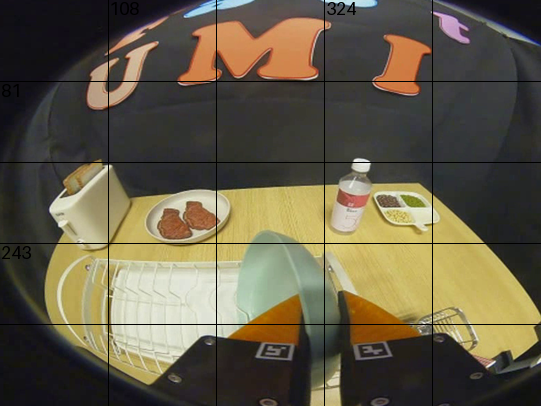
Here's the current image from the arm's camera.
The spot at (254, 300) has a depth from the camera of 24 cm.
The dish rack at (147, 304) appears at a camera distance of 30 cm.
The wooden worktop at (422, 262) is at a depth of 35 cm.
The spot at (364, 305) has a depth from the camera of 10 cm.
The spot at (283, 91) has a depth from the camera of 49 cm.
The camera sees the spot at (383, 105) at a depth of 49 cm.
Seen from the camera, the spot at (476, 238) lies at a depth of 40 cm.
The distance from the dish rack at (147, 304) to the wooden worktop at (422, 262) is 51 cm.
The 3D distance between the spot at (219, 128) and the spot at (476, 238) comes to 75 cm.
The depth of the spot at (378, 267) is 35 cm.
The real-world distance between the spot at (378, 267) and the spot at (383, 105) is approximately 47 cm.
